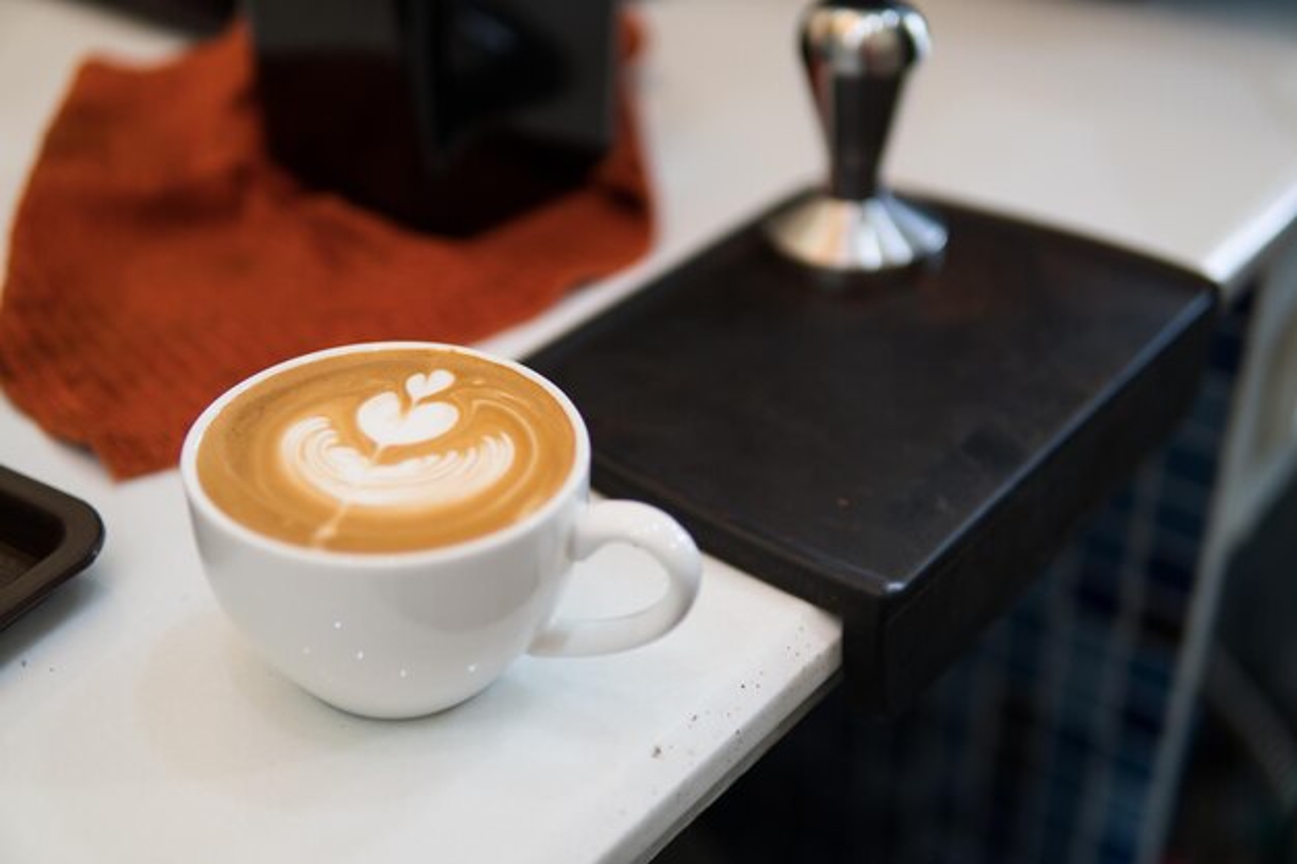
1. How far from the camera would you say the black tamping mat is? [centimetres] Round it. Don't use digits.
Sixty-three centimetres.
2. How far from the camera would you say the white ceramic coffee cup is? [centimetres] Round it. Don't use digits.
Forty-nine centimetres.
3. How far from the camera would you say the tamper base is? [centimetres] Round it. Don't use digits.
Seventy-three centimetres.
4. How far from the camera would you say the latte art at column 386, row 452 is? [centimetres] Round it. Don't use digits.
Fifty-two centimetres.
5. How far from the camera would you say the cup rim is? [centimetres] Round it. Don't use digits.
Forty-nine centimetres.
